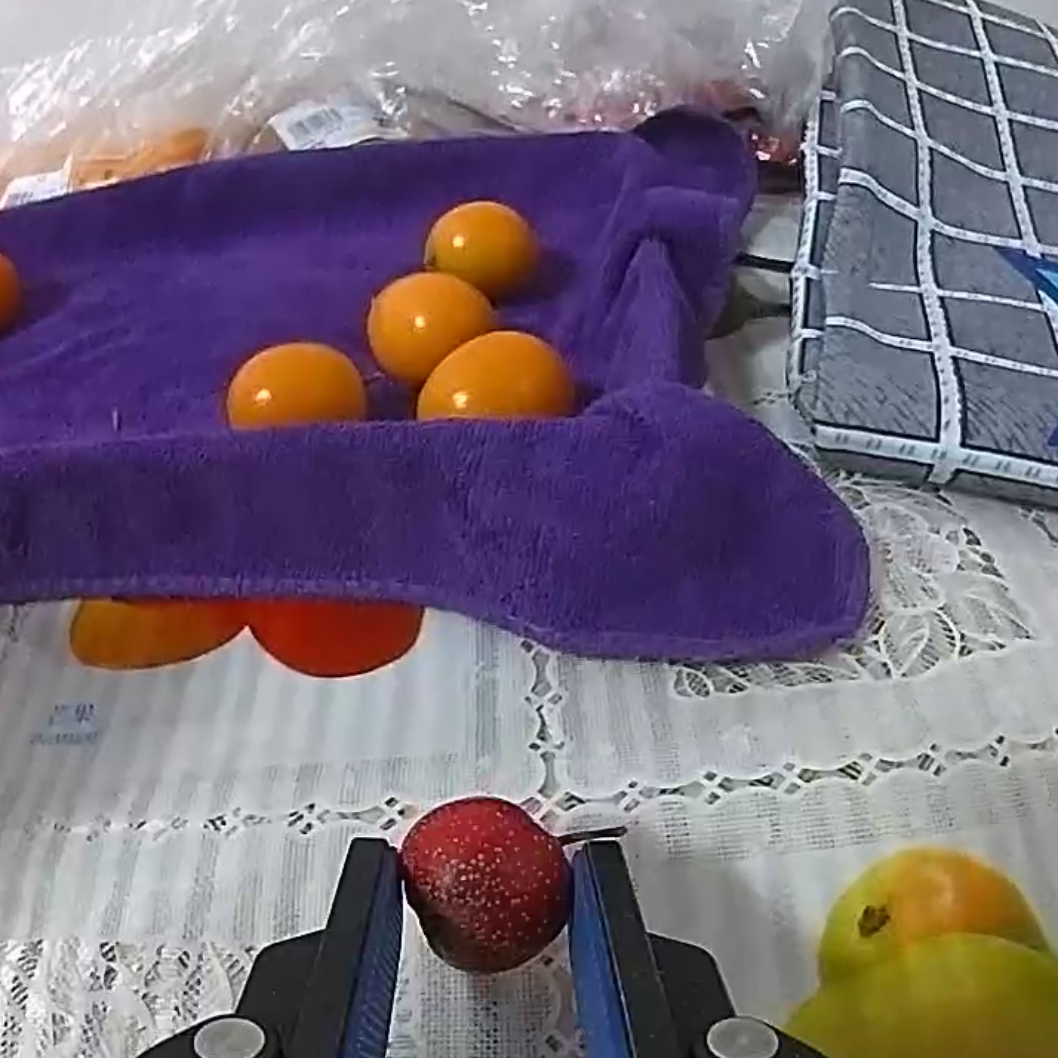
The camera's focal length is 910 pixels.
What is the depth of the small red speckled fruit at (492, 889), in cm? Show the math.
True span ≈ 2.3 cm
Edges: (453, 801), (525, 961)
Span in the image = √((525 - 453)² + (961 - 801)²) = 175 px
Depth = focal length · true span / span in the image = 910 · 2.3 / 175 = 12.0 cm
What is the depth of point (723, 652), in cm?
16.4
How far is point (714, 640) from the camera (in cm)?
16.4
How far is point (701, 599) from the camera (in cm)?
16.2
